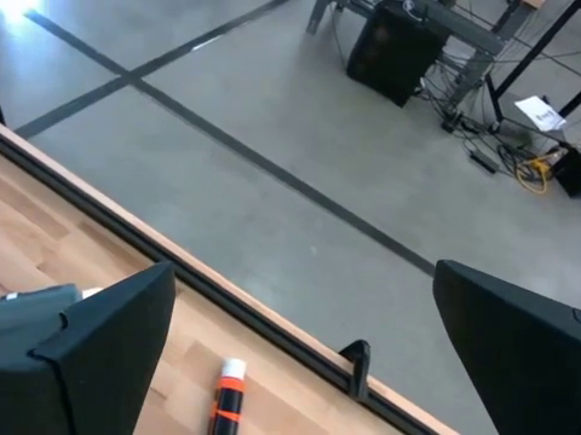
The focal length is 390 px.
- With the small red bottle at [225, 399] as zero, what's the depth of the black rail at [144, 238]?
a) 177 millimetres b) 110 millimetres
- b
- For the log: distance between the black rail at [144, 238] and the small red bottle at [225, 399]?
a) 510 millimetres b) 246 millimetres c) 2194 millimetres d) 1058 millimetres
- b
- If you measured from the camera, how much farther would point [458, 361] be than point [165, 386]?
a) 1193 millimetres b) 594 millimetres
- a
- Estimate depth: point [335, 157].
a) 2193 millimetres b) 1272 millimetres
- a
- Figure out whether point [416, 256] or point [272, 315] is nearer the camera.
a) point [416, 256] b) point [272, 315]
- b
